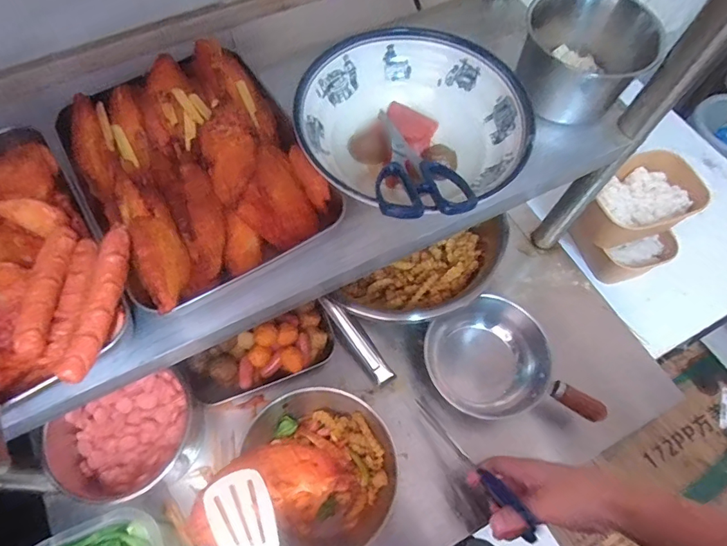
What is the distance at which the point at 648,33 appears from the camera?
0.473 m

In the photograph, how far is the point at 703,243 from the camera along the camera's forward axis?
0.798 m

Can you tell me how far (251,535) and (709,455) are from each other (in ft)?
4.949

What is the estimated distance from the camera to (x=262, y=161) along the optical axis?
412mm

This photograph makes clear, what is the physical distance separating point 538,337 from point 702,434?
1.122 m

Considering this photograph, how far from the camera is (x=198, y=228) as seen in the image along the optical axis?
38.4 centimetres

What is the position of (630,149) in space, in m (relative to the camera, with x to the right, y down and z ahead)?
(0.296, -0.136, 0.523)

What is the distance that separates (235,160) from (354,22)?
0.299 m

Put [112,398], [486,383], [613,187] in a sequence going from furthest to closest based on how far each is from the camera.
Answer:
1. [613,187]
2. [486,383]
3. [112,398]

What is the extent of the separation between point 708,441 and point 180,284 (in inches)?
62.26

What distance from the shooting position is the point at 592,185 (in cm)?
59.0

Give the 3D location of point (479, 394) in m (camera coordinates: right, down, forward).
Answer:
(0.159, 0.167, 0.629)

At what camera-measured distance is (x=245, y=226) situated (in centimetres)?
41.4

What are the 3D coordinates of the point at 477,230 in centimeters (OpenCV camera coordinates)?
(17.0, -6.3, 69.2)

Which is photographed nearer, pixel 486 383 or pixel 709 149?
pixel 486 383

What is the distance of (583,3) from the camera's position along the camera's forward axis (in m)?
0.477

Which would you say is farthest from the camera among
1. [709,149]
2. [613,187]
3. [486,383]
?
[709,149]

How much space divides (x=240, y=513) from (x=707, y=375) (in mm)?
1579

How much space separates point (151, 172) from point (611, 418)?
655 millimetres

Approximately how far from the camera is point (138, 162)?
40.3 cm

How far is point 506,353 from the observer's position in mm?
646

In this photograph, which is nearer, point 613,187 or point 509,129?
point 509,129

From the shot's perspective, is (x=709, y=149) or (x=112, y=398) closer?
(x=112, y=398)
